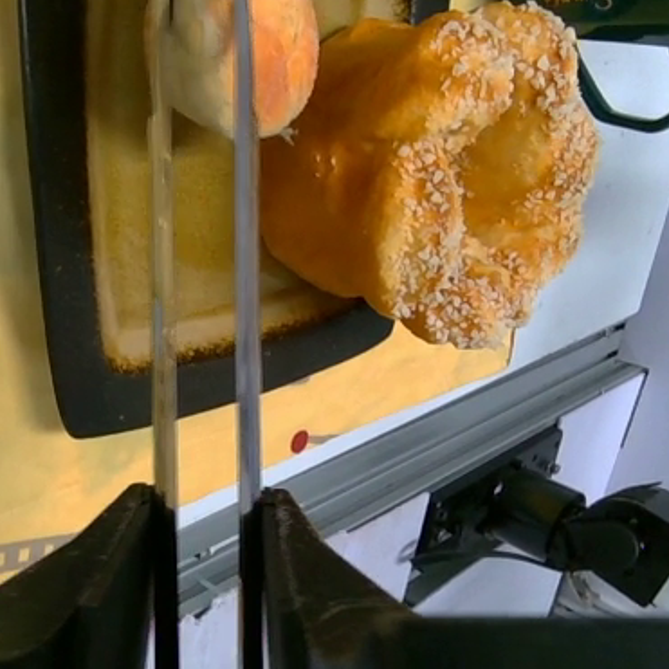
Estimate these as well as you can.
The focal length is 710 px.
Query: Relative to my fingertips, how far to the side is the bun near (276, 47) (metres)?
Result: 0.016 m right.
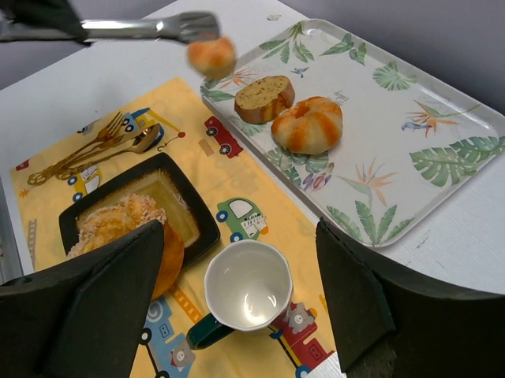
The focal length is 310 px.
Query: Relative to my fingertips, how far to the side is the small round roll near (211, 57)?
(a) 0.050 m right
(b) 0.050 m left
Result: (b) 0.050 m left
